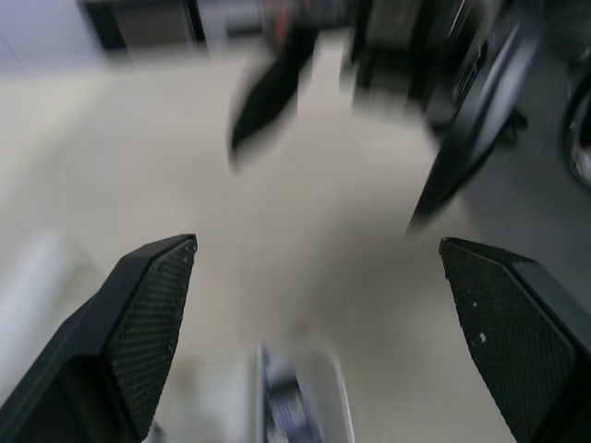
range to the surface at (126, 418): 63 millimetres.
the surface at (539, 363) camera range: 63 millimetres.
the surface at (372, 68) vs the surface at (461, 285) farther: The surface at (372, 68).
